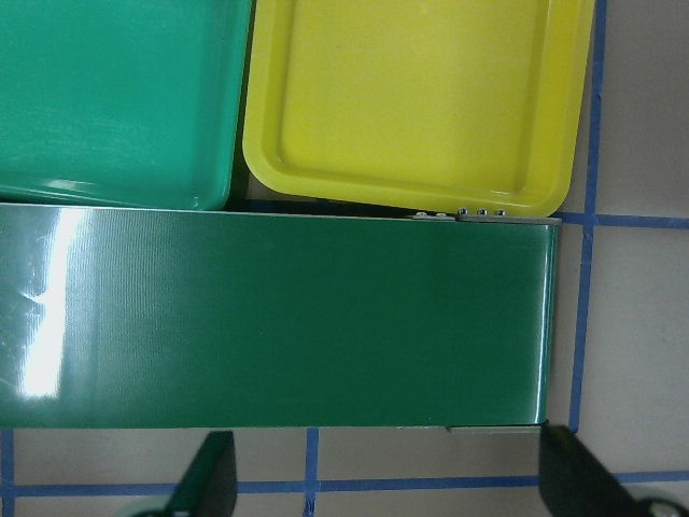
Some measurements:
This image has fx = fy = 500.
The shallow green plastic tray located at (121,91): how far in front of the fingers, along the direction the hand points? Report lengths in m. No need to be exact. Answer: The shallow green plastic tray located at (121,91) is 0.25 m ahead.
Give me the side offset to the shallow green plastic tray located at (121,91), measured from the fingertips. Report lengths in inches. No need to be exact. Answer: 7 in left, roughly.
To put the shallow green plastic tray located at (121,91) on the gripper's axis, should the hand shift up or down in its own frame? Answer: In the gripper's own frame, the vertical direction toward the shallow green plastic tray located at (121,91) is up.
